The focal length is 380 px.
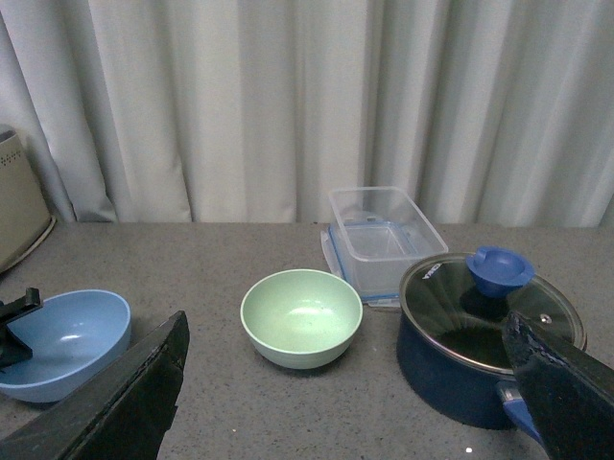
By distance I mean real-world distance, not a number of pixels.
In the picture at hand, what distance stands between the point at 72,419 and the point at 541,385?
0.10 m

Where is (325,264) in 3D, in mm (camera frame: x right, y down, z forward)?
(29, 47, 611)

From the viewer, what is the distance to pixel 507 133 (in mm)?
669

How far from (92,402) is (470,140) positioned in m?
0.69

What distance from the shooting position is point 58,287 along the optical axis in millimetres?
558

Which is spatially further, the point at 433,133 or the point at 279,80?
the point at 433,133

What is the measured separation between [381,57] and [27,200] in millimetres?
617

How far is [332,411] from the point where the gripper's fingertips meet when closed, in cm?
32.2

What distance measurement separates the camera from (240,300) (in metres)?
0.53

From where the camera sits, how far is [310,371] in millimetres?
426

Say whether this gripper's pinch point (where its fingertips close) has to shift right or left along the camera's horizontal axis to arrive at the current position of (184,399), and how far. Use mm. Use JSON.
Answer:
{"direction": "left", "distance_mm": 135}

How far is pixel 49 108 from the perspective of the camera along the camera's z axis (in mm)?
568

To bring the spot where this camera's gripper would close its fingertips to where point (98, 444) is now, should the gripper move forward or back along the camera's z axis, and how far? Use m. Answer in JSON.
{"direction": "back", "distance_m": 0.036}

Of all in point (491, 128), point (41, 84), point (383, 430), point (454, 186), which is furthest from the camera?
point (454, 186)

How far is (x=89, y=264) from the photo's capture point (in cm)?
61.1

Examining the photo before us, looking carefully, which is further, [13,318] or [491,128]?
[491,128]

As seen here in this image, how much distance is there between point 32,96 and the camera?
564 mm

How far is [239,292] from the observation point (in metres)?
0.55

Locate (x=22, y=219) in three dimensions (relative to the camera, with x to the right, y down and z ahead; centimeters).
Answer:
(-45.8, -2.4, 60.9)

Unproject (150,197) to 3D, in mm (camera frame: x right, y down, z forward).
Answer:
(-275, -64, 667)

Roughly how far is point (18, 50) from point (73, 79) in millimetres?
69

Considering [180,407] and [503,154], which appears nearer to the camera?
[180,407]

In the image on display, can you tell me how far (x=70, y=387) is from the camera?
0.36 m

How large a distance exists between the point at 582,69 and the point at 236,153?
550 mm

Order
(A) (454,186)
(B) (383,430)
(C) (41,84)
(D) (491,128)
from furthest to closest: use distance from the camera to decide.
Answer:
(A) (454,186) > (D) (491,128) > (C) (41,84) > (B) (383,430)

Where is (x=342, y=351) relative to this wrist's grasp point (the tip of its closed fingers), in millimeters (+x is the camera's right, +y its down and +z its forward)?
(30, 102, 307)

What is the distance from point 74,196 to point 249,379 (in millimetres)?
474
